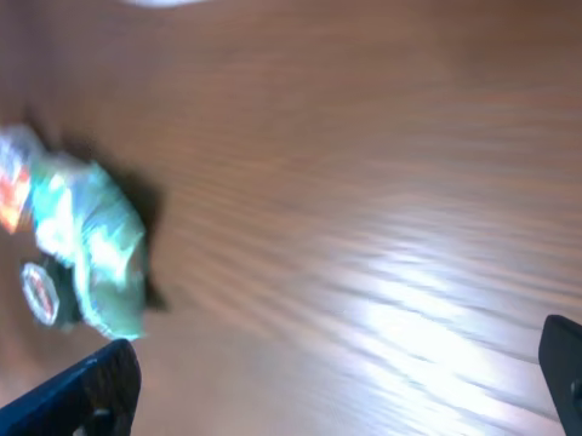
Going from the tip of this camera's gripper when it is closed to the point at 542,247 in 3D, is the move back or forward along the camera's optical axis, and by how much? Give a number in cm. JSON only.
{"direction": "forward", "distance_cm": 6.1}

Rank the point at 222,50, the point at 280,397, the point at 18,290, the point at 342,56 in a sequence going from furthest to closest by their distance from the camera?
the point at 18,290
the point at 280,397
the point at 222,50
the point at 342,56

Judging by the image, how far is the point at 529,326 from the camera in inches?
6.56

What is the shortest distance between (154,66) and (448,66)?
182 mm

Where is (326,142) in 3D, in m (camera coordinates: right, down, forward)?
(0.019, -0.039, 0.201)

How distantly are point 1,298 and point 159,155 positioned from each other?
1.184 feet

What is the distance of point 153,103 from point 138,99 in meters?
0.01

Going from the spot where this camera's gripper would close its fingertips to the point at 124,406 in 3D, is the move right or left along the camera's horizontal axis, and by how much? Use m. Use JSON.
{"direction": "left", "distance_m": 0.044}

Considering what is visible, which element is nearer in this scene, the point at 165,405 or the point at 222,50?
the point at 222,50

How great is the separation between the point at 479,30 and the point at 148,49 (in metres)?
0.20

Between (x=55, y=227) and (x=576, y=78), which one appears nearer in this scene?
(x=576, y=78)

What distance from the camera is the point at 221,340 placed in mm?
289

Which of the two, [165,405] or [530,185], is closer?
[530,185]

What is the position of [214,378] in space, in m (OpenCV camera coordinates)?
(-0.058, 0.122, 0.306)

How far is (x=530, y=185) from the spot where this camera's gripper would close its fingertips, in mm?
118

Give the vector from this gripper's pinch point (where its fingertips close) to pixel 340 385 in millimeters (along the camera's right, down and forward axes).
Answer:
(22, 68, 143)

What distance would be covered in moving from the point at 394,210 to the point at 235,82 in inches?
4.48

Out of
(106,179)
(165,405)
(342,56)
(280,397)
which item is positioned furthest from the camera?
(165,405)

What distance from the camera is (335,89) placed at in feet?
0.63

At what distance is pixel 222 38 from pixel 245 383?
0.23m

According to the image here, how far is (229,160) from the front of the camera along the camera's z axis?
0.24 metres

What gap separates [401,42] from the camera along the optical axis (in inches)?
6.61

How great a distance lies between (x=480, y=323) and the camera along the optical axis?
0.18 meters

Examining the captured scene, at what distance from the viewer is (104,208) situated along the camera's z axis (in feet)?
0.92

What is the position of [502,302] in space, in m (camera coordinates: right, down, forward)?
(0.096, 0.038, 0.171)

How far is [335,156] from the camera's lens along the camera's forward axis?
0.20 metres

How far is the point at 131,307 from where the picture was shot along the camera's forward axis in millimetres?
310
